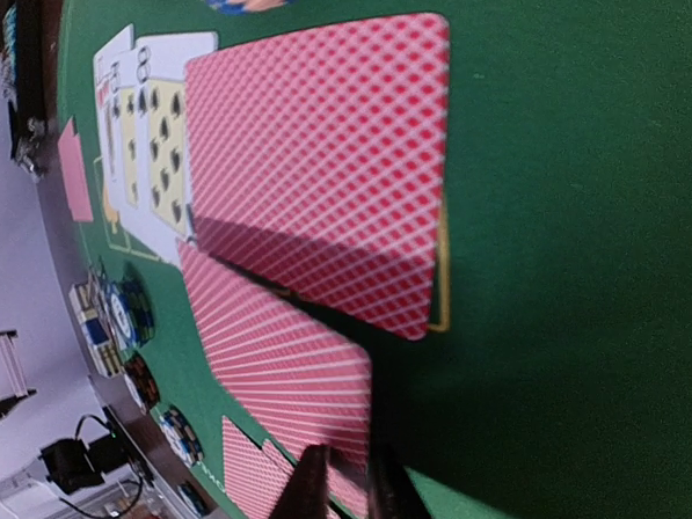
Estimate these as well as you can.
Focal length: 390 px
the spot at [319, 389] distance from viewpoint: 10 cm
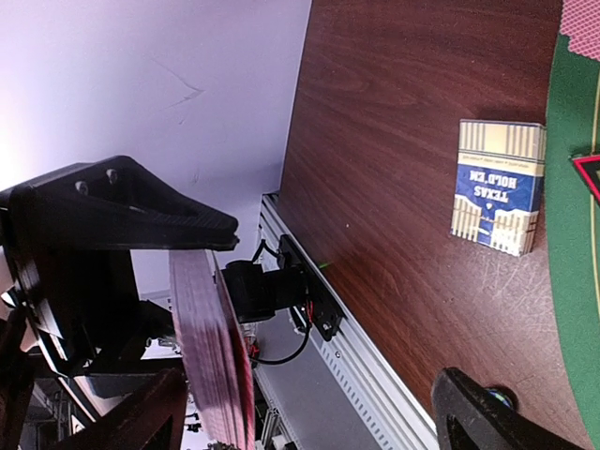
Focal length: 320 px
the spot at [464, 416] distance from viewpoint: 7 cm
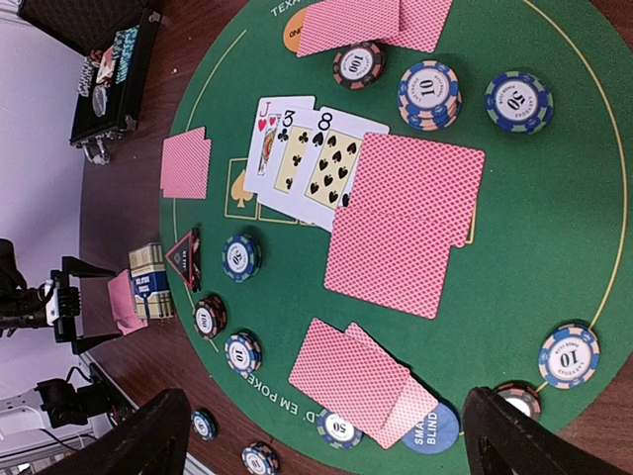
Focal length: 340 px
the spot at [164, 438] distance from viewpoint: 8 cm
